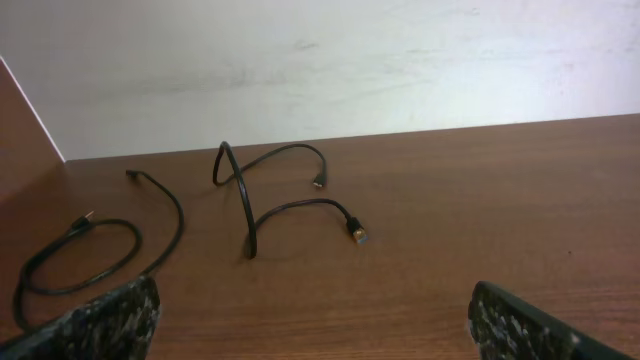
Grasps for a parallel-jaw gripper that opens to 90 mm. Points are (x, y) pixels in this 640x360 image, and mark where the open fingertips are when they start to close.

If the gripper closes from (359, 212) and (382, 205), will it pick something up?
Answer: No

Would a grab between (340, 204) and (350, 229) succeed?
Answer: No

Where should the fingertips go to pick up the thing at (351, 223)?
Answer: [[336, 224], [361, 217]]

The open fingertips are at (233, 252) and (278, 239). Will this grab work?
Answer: No

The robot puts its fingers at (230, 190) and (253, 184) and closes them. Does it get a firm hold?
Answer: Yes

